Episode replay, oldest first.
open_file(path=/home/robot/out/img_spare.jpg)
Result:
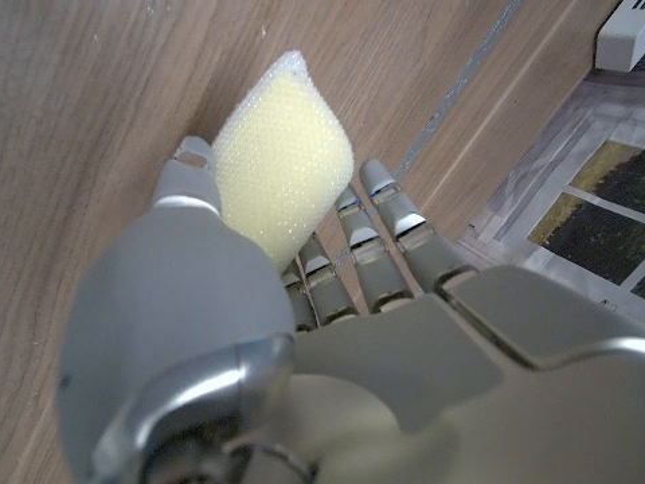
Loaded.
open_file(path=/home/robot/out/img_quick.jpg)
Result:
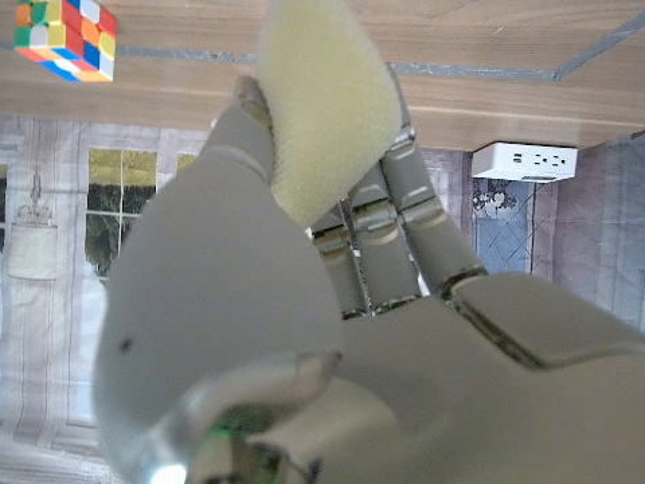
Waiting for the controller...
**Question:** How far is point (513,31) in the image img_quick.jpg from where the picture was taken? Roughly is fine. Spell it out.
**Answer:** Thirty centimetres

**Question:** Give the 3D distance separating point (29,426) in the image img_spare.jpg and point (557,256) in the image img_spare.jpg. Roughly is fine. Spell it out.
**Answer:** Sixty-eight centimetres

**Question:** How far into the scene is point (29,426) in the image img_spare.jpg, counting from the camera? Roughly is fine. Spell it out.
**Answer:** Twenty-five centimetres

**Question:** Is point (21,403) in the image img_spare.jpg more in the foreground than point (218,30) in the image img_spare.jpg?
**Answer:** No

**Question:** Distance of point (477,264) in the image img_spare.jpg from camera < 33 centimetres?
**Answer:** No

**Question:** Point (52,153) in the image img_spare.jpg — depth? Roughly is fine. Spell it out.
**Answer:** Seventeen centimetres

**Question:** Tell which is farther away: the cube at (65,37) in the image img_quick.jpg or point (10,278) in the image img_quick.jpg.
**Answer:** Point (10,278) in the image img_quick.jpg

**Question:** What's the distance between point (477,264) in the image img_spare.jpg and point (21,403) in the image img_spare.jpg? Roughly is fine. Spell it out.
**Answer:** Sixty-two centimetres

